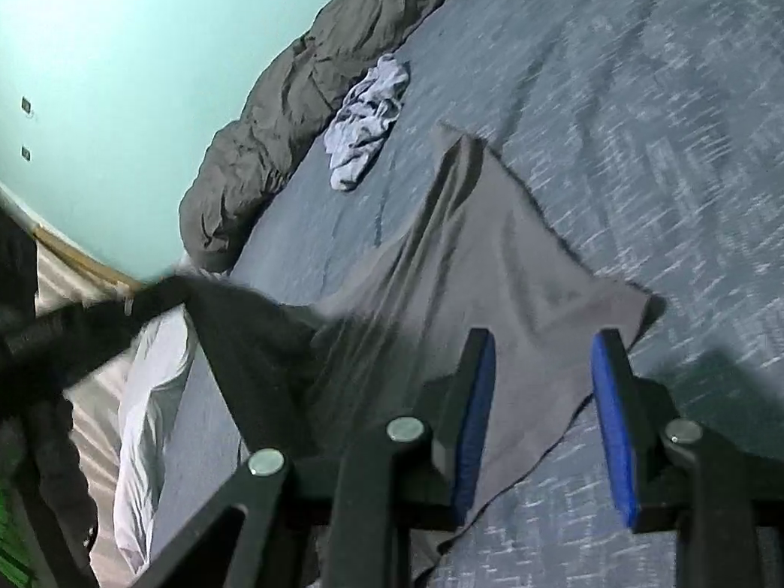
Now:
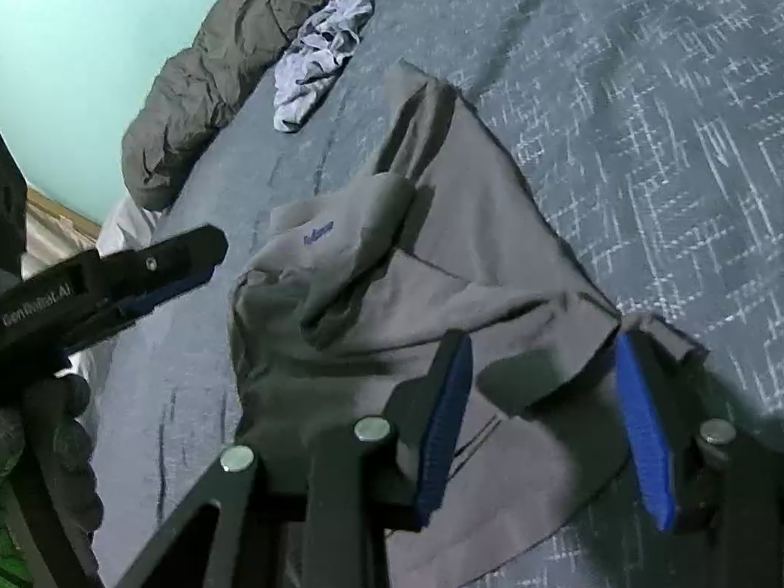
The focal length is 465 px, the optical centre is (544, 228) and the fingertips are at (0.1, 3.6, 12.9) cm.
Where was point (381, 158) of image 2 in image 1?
[427, 202]
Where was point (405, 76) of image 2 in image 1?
[443, 134]
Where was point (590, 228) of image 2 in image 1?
[580, 227]
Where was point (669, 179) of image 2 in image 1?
[629, 185]
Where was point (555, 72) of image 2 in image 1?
[555, 120]
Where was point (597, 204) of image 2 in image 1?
[583, 209]
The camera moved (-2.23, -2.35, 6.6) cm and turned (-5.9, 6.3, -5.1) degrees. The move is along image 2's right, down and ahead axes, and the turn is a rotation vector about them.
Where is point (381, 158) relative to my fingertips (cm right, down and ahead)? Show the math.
In image 1: (427, 202)
Lens distortion: too large to triangulate
Depth by eye ≈ 24.6 cm
Right of the camera ≈ -9.1 cm
Down from the camera ≈ -3.9 cm
Offset = (right, down, depth) - fingertips = (-9.1, -3.9, 24.6) - (0.1, 3.6, 12.9) = (-9.2, -7.5, 11.7) cm
Between the fingers? no
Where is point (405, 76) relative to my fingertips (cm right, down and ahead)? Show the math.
In image 1: (443, 134)
Lens distortion: small
With the camera's turn undone = (443, 134) rotated by (5.9, -6.3, 5.1) degrees = (396, 68)
Shift in x = 396 - 405 = -9 px, too small to triangulate
Depth by eye ≈ 24.5 cm
Right of the camera ≈ -7.9 cm
Down from the camera ≈ -8.6 cm
Offset = (right, down, depth) - fingertips = (-7.9, -8.6, 24.5) - (0.1, 3.6, 12.9) = (-8.0, -12.2, 11.6) cm
Between the fingers? no
